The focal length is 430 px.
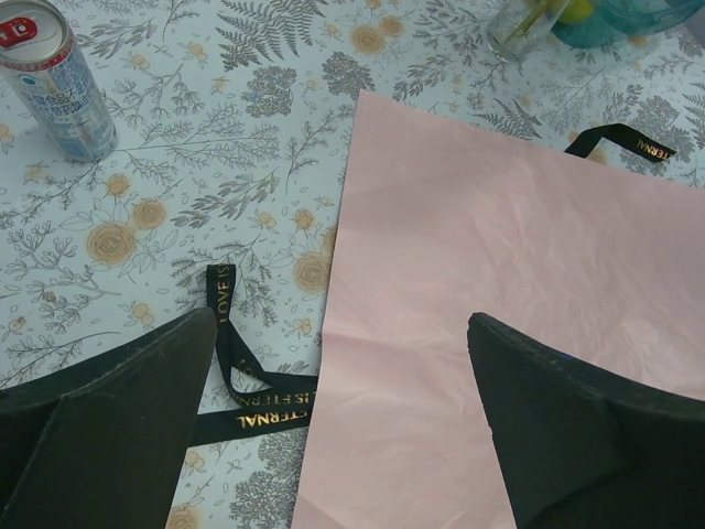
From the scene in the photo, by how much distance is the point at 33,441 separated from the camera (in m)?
0.063

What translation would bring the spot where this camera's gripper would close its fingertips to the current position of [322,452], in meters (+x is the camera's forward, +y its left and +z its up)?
(0.220, 0.017, -0.140)

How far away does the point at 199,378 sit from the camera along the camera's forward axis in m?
0.136

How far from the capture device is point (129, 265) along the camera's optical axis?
1.239 ft

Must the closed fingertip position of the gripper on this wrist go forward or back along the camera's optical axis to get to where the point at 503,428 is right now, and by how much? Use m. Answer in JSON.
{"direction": "back", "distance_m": 0.032}

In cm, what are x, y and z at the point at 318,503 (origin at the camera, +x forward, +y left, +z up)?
(36.3, 2.1, -19.8)

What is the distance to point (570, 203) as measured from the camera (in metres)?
0.520

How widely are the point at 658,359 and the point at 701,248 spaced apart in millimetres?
177

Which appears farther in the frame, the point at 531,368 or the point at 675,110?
the point at 675,110

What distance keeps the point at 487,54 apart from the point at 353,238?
31.7cm

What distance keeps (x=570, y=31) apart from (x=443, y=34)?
18.4 centimetres

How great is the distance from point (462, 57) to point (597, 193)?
23.9cm

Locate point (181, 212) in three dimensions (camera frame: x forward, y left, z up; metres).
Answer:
(0.400, 0.151, 0.052)

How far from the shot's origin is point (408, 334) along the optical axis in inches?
16.75

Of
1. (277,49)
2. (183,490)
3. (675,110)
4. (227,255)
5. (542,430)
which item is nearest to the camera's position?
(542,430)

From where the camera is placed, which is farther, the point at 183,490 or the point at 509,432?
the point at 183,490

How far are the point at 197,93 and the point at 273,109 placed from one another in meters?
0.077

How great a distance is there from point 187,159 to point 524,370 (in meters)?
0.387

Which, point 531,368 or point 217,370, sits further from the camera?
point 217,370

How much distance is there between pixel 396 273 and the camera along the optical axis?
1.437 feet

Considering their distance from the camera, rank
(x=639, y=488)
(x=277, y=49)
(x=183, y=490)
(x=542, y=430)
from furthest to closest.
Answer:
(x=277, y=49) > (x=183, y=490) > (x=542, y=430) > (x=639, y=488)

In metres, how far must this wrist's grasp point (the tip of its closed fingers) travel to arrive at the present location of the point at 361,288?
0.275

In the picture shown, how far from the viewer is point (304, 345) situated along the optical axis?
402mm

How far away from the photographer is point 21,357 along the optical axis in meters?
0.341

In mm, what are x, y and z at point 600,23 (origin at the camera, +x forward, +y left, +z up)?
(543, -327, 311)

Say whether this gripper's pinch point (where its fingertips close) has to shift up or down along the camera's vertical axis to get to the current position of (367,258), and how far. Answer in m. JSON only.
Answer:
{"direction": "up", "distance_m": 0.028}

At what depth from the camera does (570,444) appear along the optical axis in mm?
83
